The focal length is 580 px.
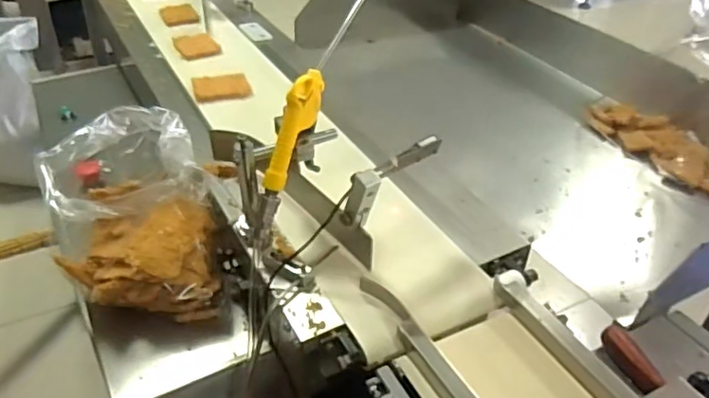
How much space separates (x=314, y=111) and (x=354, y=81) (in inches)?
12.81

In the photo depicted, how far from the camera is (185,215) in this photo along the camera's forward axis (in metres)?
0.685

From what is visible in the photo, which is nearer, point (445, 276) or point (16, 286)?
point (445, 276)

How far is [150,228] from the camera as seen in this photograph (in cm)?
65.9

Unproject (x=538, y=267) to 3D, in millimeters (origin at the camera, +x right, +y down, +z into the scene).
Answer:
(209, 78, 654)

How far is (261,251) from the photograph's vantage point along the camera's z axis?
62.4cm

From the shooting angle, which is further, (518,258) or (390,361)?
(518,258)

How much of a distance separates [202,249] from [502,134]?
1.579ft

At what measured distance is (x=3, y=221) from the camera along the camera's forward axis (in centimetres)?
172.0

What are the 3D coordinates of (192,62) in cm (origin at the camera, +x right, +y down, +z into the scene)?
(-28.3, -24.0, 101.0)

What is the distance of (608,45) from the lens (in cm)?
102.3

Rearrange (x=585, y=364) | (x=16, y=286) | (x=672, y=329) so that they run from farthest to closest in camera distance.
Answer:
(x=16, y=286) → (x=672, y=329) → (x=585, y=364)

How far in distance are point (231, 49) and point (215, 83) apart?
0.148 m

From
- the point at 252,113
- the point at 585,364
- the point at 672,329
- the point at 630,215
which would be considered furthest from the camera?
the point at 252,113

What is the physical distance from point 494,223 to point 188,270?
36.7cm

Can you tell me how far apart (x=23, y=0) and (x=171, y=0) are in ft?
2.936

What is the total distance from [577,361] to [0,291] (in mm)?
1565

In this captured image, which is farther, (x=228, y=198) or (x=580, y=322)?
(x=228, y=198)

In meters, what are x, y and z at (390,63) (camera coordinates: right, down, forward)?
(0.066, -0.243, 1.039)

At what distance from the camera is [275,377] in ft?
2.239

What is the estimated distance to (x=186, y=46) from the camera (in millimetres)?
1044

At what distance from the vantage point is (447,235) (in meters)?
0.662

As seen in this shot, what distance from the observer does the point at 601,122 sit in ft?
2.916
